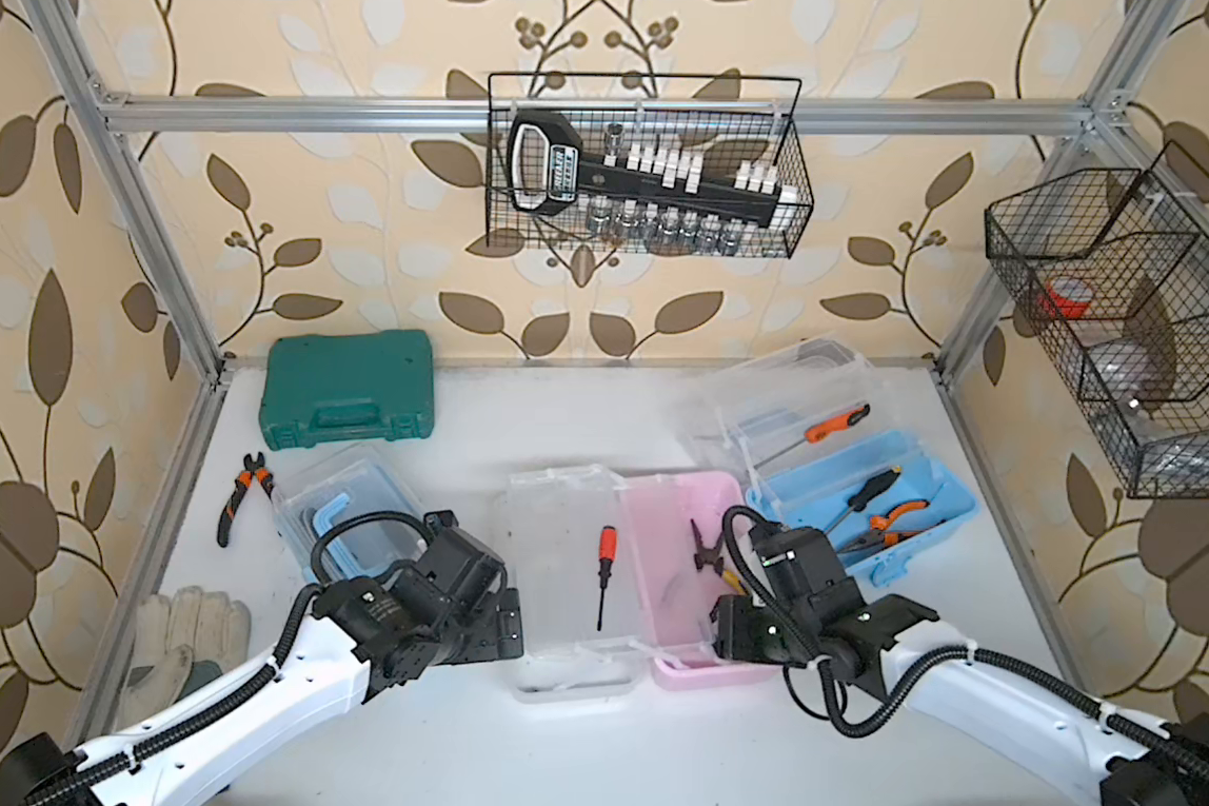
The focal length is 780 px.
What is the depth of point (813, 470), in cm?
101.1
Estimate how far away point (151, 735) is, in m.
0.45
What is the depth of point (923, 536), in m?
0.94
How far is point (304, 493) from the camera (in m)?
0.96
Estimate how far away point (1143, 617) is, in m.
0.88
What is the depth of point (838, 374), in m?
1.08
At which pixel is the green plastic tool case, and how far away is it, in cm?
(323, 388), 115.8 cm
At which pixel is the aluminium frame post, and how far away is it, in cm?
(65, 17), 85.8 cm
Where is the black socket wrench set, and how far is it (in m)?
(642, 196), 0.867 m
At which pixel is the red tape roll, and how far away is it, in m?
(1067, 297), 0.820 m
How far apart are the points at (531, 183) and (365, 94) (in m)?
0.24
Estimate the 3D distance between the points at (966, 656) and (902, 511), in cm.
52.1
